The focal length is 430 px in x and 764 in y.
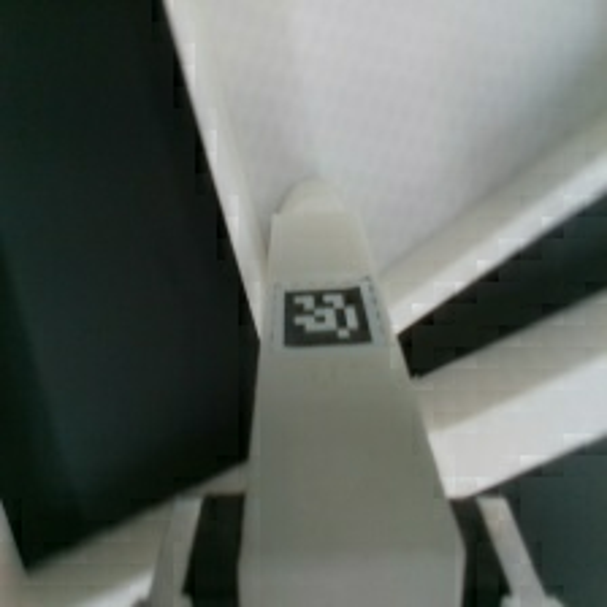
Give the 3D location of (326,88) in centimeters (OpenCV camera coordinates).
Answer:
(0.8, -4.9, 17.6)

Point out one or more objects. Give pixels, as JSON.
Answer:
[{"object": "gripped leg", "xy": [331, 380]}]

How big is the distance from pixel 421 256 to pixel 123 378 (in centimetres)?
13.8

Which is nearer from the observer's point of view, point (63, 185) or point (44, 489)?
point (63, 185)

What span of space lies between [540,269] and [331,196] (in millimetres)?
96

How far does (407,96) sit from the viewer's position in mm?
178

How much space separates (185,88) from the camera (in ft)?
0.572

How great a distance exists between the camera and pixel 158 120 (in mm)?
176

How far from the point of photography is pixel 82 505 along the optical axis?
0.206m

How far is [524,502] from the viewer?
213 mm

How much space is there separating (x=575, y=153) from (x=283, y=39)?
0.419ft

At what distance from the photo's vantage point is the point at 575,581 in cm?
22.3

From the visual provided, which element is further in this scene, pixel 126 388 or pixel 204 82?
pixel 126 388

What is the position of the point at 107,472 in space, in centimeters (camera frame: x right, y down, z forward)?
(-9.5, 4.6, 20.4)

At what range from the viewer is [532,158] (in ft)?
0.606

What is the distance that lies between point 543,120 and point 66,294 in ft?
0.687

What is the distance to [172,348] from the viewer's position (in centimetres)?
19.4
